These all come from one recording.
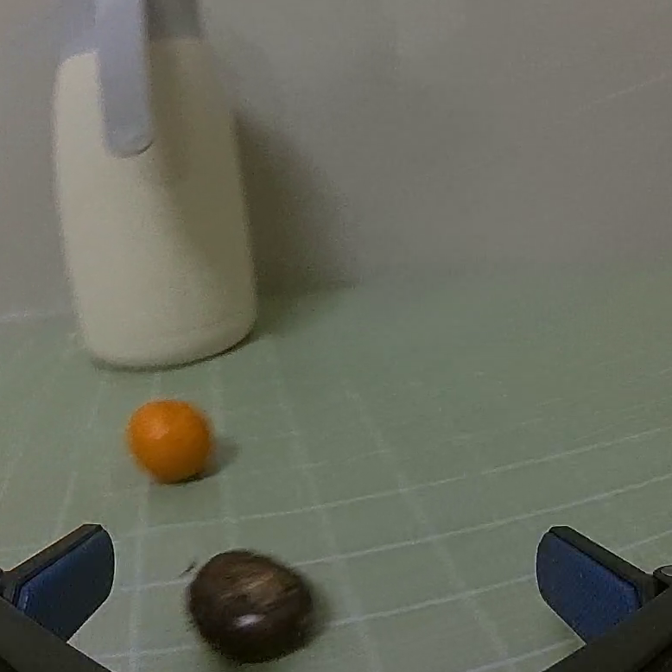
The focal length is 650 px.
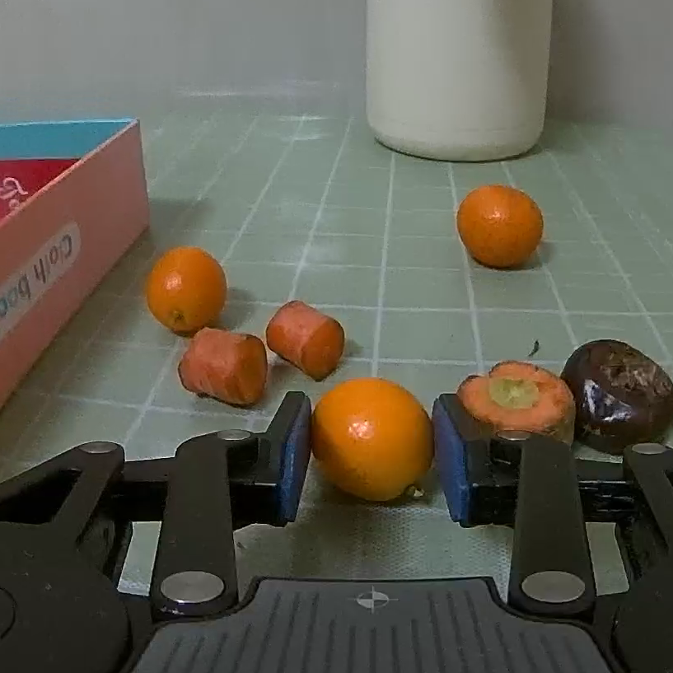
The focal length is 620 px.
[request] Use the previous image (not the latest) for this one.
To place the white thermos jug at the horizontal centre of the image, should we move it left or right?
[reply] Right.
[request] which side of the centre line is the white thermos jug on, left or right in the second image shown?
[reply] Right.
